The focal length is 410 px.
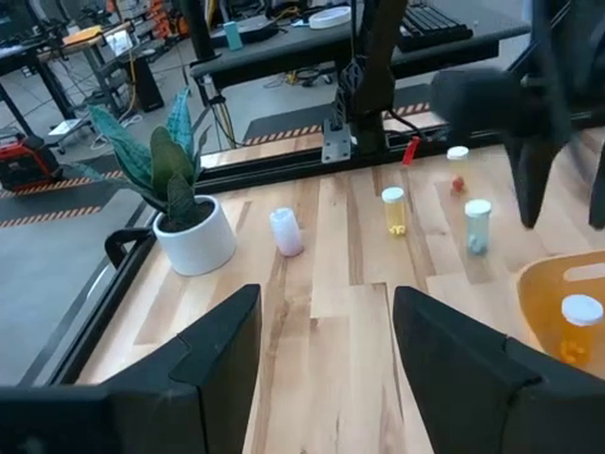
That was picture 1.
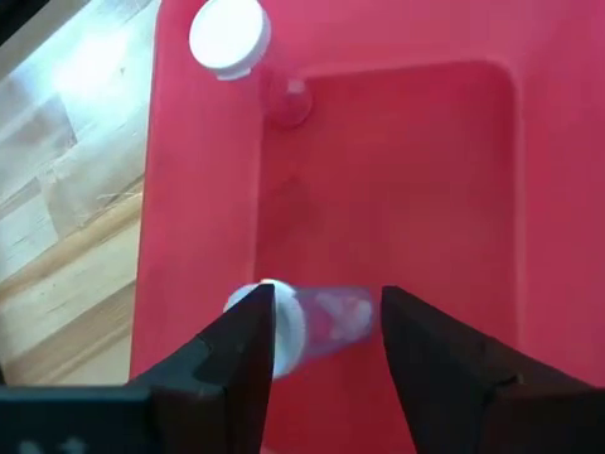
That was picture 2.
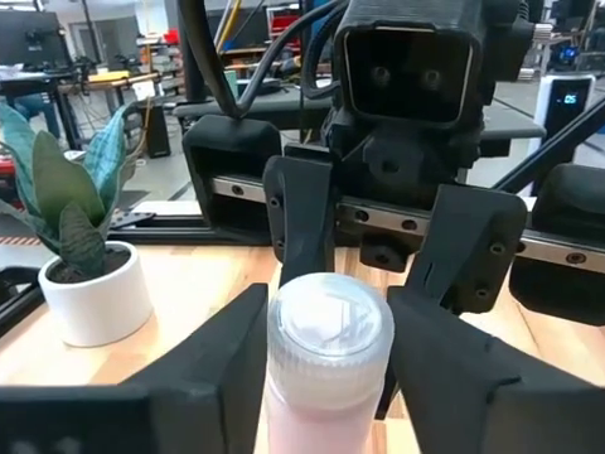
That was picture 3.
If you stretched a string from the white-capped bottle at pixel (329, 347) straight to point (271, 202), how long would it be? 8.1 cm
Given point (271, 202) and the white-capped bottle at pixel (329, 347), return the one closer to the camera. the white-capped bottle at pixel (329, 347)
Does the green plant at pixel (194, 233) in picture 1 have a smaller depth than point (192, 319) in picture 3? no
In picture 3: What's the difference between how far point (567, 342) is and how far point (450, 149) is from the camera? 20.5 cm
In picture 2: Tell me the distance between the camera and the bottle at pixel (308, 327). 10.6 cm
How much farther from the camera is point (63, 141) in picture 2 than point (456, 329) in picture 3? 15.3 cm
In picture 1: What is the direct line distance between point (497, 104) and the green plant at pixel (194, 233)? 40.1 cm
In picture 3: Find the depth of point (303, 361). 9.5 cm
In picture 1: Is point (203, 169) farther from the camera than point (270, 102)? no
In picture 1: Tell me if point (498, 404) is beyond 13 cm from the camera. no
